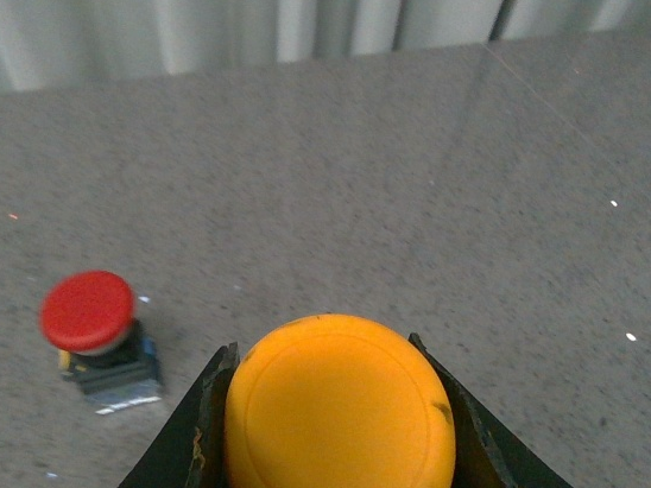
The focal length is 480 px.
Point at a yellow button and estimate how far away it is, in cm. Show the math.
Position in the image: (340, 439)
Edge pixels: (226, 424), (452, 424)
Apparent size = 452 - 226 = 226 px
Real size: about 3.5 cm
Distance = focal length * real size / apparent size = 480 * 3.5 / 226 = 7.4 cm
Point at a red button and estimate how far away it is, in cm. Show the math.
Position in the image: (87, 311)
Edge pixels: (40, 311), (133, 311)
Apparent size = 133 - 40 = 93 px
Real size: about 3.7 cm
Distance = focal length * real size / apparent size = 480 * 3.7 / 93 = 19.1 cm
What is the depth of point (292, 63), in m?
0.491
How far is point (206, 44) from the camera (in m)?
0.450
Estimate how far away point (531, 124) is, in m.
0.425
